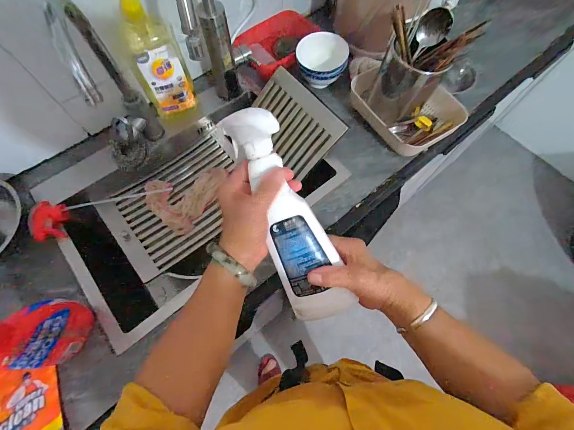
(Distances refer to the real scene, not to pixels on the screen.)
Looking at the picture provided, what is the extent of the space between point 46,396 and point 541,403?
2.165ft

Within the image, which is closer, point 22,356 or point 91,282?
point 22,356

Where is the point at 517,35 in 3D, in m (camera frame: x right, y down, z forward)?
(0.744, -0.579, 0.900)

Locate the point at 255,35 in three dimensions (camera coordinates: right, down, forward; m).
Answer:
(-0.081, -0.467, 0.724)

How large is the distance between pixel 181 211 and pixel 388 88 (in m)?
0.53

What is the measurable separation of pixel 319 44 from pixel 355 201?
388mm

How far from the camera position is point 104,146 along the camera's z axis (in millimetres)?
687

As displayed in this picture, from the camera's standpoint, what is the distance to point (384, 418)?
0.809 feet

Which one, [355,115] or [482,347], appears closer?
[482,347]

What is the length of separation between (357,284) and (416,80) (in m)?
0.46

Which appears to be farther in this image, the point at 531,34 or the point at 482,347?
the point at 531,34

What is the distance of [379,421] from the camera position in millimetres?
243

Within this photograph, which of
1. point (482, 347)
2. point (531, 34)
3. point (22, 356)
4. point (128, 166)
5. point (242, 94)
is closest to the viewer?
point (482, 347)

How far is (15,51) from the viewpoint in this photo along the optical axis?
46.6 centimetres

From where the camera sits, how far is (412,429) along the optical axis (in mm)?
234

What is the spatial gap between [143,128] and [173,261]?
30.3 centimetres

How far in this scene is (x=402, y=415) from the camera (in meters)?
0.25

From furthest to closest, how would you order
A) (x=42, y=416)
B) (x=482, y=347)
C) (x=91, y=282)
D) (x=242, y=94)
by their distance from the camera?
1. (x=242, y=94)
2. (x=91, y=282)
3. (x=42, y=416)
4. (x=482, y=347)

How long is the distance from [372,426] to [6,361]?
448 mm

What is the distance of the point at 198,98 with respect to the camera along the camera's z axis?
78.0cm

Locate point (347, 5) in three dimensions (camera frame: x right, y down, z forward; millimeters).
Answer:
(139, -477, 636)

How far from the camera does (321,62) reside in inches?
26.80

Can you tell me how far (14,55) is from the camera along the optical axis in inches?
18.44
